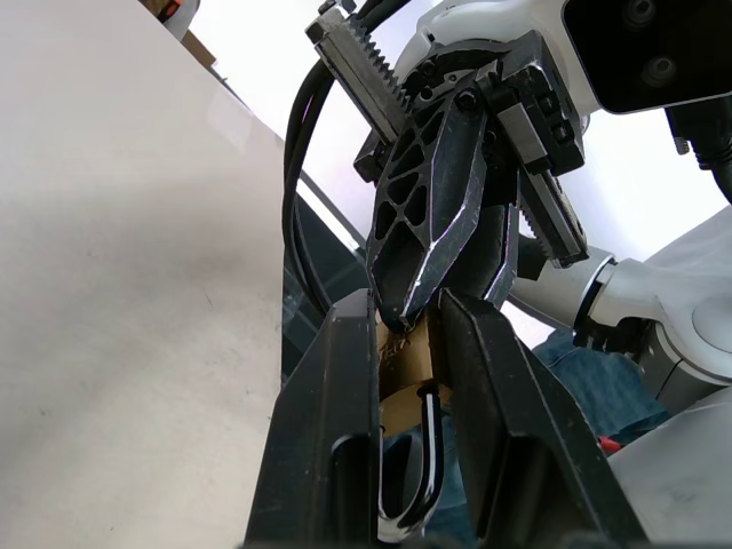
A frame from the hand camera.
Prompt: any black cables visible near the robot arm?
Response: Yes, there are

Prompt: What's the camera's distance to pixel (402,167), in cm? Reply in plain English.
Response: It's 11.5 cm away.

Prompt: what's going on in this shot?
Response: Two robot grippers meet at a brass padlock with a shiny shackle, beside a pale tabletop, with white robot arm parts behind.

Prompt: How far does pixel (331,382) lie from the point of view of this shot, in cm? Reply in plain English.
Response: Around 6.8 cm.

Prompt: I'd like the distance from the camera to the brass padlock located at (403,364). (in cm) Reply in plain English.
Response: The camera is 8.6 cm from the brass padlock located at (403,364).

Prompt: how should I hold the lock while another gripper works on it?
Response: Grip the body firmly by its sides so it can't twist, and keep the fingers clear of the shackle.

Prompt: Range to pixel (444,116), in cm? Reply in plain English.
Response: Maybe 11.7 cm.

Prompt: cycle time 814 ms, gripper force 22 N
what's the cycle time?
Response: 814 ms

